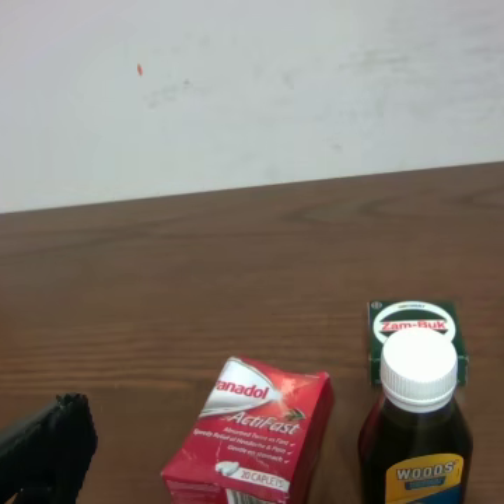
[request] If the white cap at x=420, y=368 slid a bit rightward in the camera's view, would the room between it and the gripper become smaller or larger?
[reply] Larger.
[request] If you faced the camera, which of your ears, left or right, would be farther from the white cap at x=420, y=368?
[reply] Right.
